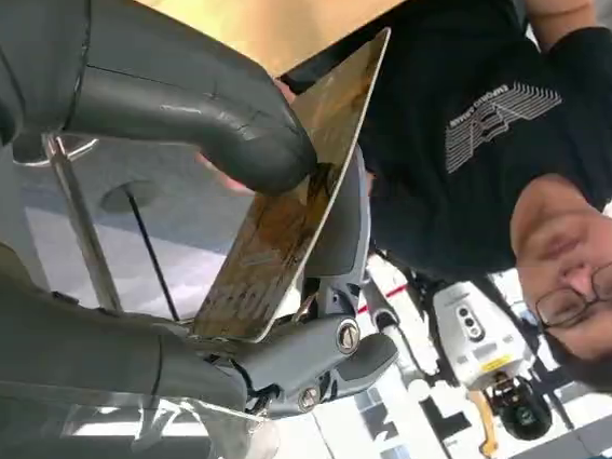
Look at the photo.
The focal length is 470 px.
How far is the surface at column 495, row 89 to the surface at column 253, row 21, in cm? Roughly is fine. Digits only. Answer: 46
closer one? the surface at column 413, row 4 / the surface at column 558, row 224 Answer: surface at column 558, row 224
Check the photo: how much farther is the surface at column 474, row 104 than the surface at column 253, row 21, in cm? Roughly is fine. Digits only. Answer: 27
Tell me how far into the scene the surface at column 423, row 366 sits, measured from the camera. Give it in cm. Roughly is fine. Digits only. Answer: 179
is the camera less than 30 cm away from the surface at column 318, row 28
True or false? Answer: false
